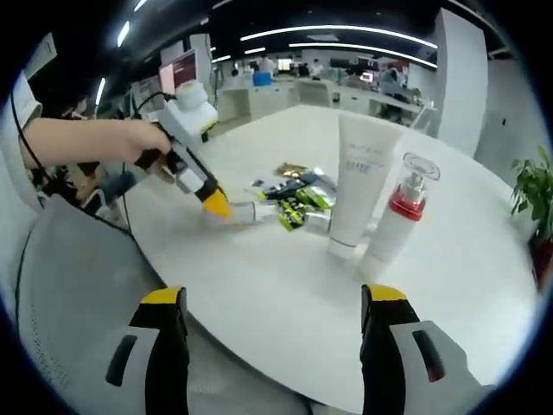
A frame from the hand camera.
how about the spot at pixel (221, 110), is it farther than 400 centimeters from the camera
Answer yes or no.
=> no
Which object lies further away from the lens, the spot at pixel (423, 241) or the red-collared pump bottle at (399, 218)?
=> the spot at pixel (423, 241)
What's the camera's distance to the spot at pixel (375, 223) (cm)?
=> about 28.7 centimeters
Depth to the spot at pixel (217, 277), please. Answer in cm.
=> about 23.8 centimeters
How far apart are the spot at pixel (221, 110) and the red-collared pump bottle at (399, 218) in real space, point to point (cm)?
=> about 372.5 centimeters
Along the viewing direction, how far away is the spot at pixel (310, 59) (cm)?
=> about 348.2 centimeters
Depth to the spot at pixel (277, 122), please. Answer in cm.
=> about 75.6 centimeters
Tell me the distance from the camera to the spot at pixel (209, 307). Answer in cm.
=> about 20.4 centimeters
